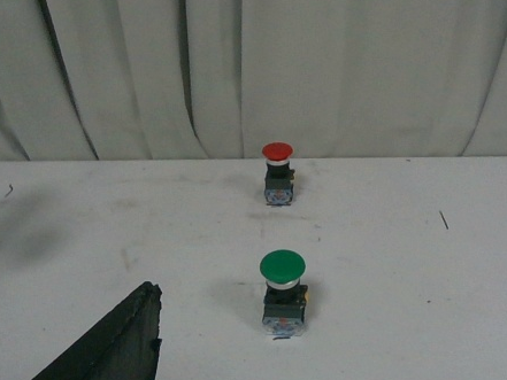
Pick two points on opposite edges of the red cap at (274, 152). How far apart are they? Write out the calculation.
True span ≈ 3.7 cm
Edge pixels: (262, 152), (292, 152)
Apparent span = 292 - 262 = 30 px
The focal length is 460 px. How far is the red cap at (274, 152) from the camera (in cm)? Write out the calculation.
Depth = focal length · true span / apparent span = 460 · 3.7 / 30 = 56.7 cm
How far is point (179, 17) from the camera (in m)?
0.573
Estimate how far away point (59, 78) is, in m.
0.617
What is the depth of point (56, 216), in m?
0.582
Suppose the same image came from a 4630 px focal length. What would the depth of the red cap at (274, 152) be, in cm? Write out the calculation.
Depth = focal length · true span / apparent span = 4630 · 3.7 / 30 = 571.0 cm
